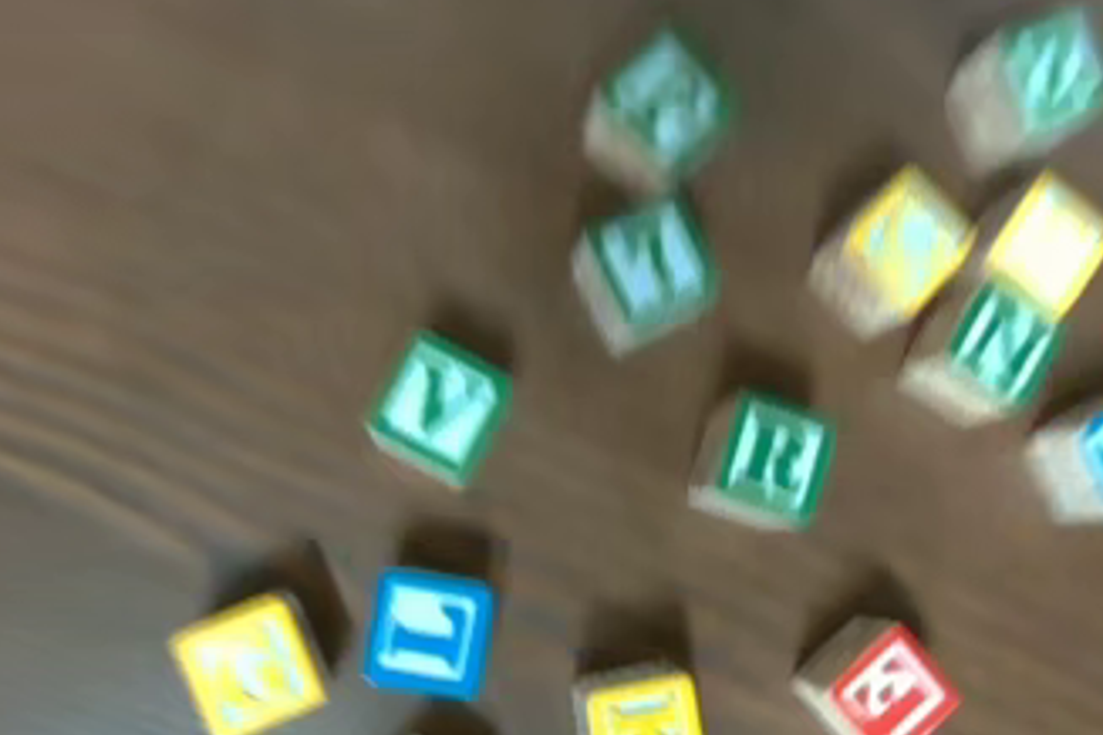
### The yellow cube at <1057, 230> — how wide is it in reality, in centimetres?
3.2 cm

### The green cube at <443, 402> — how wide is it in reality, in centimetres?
3.1 cm

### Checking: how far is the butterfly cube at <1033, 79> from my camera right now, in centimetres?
32.6 cm

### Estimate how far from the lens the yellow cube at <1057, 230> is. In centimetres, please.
32.5 cm

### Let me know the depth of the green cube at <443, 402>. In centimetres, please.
29.6 cm

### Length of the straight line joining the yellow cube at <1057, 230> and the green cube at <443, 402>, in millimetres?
189 mm

